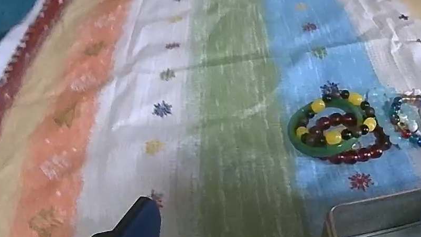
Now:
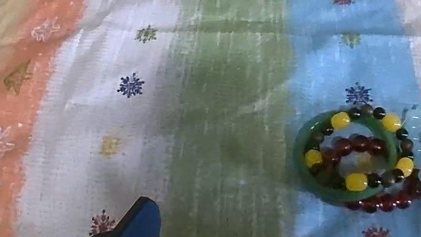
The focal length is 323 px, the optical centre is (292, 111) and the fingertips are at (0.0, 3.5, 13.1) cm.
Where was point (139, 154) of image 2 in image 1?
[176, 150]
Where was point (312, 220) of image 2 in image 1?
[308, 175]
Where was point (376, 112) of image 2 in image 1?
[342, 93]
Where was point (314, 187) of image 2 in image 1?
[305, 151]
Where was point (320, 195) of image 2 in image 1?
[311, 156]
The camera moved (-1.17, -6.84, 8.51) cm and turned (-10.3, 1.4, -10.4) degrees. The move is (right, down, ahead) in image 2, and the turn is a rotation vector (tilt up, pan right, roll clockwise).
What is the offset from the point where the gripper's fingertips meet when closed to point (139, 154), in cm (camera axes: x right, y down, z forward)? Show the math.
Same point in image 1: (176, 150)
Lens distortion: large, but it mostly cancels out here
With the camera's turn undone = (176, 150) rotated by (10.3, -1.4, 10.4) degrees = (167, 70)
Shift in y = 70 - 154 = -84 px
Pixels from centre = 70 - 111 = -41 px
Depth = (focal length * move down - pixels from centre * move ahead) / shift = (323 * (-6.84) - (-41) * 8.51) / (-84) = (-2209.32 - (-348.91)) / (-84) = -1860.41 / (-84) = 22.1 cm
Right of the camera ~ -11.4 cm
Down from the camera ~ 3.2 cm
From the fingertips = (right, down, depth) - fingertips = (-11.4, 3.2, 22.1) - (0.0, 3.5, 13.1) = (-11.4, -0.3, 9.0) cm
Between the fingers? no
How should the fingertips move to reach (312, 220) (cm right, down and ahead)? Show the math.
Same point in image 1: (308, 175)
Lens distortion: small
With the camera's turn undone = (308, 175) rotated by (10.3, -1.4, 10.4) degrees = (294, 117)
Shift in y = 117 - 220 = -103 px
Pixels from centre = 117 - 111 = 6 px
Depth = (focal length * move down - pixels from centre * move ahead) / shift = (323 * (-6.84) - 6 * 8.51) / (-103) = (-2209.32 - 51.06) / (-103) = -2260.38 / (-103) = 21.9 cm
Right of the camera ~ 1.5 cm
Down from the camera ~ 7.7 cm
From the fingertips = (right, down, depth) - fingertips = (1.5, 7.7, 21.9) - (0.0, 3.5, 13.1) = (1.5, 4.2, 8.8) cm
Between the fingers? no
